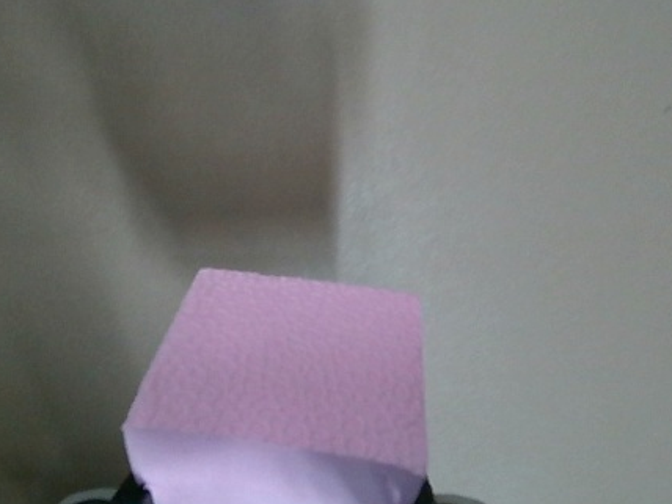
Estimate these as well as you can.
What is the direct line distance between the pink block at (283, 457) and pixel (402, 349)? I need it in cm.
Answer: 4.1 centimetres
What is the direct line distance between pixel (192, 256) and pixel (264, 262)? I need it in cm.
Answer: 2.8 centimetres
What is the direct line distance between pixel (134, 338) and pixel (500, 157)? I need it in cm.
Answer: 16.2 centimetres
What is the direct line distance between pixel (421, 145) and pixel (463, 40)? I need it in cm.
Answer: 3.9 centimetres
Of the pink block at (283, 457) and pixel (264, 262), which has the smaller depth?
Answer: the pink block at (283, 457)
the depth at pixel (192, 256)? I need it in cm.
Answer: 23.5 centimetres
